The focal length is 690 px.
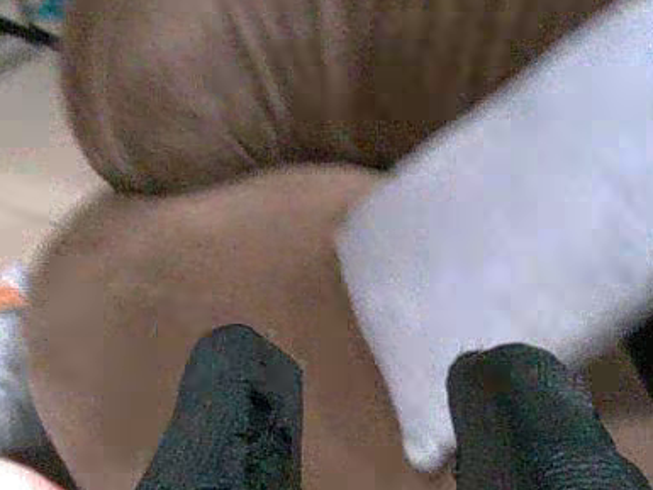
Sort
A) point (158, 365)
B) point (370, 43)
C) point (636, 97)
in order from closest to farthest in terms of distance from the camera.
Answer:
point (636, 97) < point (158, 365) < point (370, 43)

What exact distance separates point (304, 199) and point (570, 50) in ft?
1.112

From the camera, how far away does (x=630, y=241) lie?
0.435 meters

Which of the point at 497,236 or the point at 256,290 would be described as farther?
the point at 256,290

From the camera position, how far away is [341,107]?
814 mm

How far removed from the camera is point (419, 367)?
485mm

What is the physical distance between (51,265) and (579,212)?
1.769ft

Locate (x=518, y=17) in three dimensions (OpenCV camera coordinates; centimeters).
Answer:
(18.8, -22.1, 69.9)

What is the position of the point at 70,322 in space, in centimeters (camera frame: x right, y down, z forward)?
(-24.5, 7.6, 65.6)

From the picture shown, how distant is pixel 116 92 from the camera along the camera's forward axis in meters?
0.737

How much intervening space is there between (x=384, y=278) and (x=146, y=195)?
14.98 inches

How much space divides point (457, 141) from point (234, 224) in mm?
281

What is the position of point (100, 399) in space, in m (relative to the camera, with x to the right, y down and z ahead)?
(-0.196, 0.135, 0.590)

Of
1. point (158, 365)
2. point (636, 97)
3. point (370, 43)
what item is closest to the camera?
point (636, 97)

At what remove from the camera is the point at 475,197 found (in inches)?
20.08

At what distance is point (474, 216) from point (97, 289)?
38.2 centimetres

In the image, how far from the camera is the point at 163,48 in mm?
734

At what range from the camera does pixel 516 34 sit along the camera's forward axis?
701 millimetres

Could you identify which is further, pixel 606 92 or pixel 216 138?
pixel 216 138

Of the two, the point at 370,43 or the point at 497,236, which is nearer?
the point at 497,236

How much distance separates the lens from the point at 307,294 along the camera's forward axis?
2.127 ft

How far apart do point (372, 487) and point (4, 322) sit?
0.445 metres

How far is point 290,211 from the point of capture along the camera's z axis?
30.32 inches
